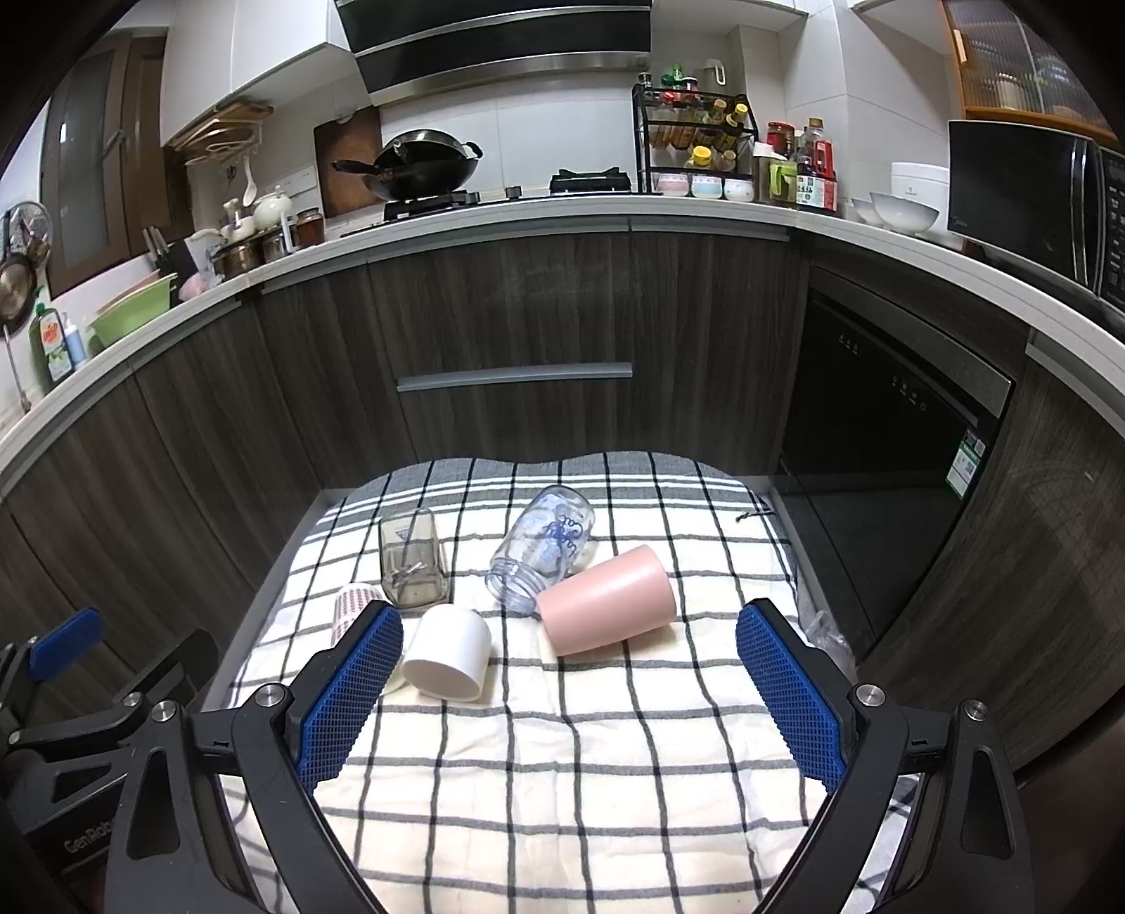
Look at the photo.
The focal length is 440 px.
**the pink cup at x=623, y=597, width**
2.6 inches

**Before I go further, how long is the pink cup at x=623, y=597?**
Probably 4.2 inches.

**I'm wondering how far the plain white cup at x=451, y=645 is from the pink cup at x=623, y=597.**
Roughly 5.6 inches in a straight line.

